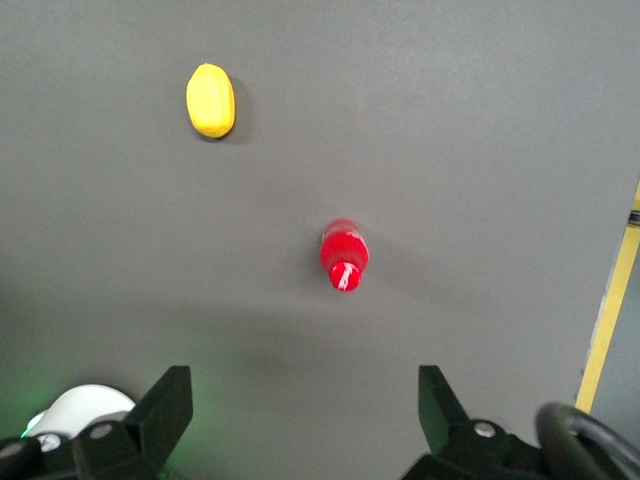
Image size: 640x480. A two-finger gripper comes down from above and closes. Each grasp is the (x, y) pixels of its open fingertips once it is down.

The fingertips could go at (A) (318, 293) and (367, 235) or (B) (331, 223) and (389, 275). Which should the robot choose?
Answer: A

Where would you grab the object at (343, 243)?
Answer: [[316, 264], [372, 256]]

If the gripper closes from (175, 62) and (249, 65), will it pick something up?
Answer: No

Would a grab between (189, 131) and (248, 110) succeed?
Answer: Yes

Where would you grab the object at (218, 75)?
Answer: [[180, 103], [249, 103]]

